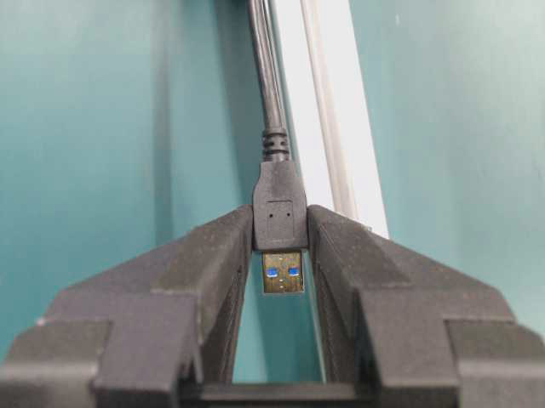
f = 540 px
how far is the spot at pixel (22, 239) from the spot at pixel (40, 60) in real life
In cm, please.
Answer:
7.5 cm
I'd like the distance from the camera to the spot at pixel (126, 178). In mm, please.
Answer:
222 mm
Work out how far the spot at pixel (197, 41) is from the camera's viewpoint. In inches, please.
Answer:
9.1 in
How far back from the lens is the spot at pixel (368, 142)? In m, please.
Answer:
0.197 m
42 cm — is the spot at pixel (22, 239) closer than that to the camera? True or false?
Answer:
True
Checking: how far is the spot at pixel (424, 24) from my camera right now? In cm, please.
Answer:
23.9 cm
